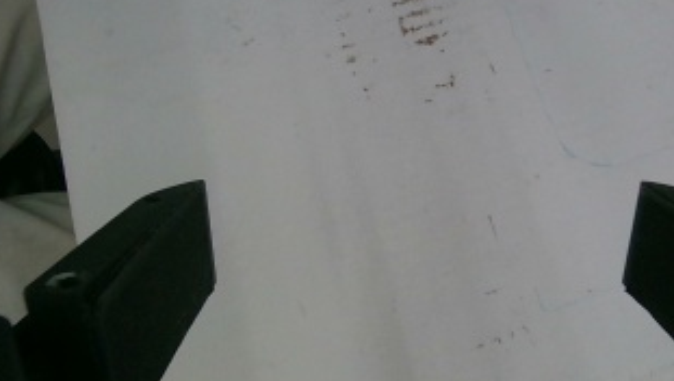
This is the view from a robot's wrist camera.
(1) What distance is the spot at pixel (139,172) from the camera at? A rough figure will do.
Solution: 11in
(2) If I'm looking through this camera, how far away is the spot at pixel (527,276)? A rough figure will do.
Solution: 11in
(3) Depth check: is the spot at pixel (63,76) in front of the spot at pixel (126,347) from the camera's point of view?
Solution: no
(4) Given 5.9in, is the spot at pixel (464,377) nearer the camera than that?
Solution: no
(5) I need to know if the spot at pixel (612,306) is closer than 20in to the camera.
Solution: yes
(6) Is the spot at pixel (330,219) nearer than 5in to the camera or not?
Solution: no
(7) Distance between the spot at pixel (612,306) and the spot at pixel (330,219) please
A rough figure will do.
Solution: 7in
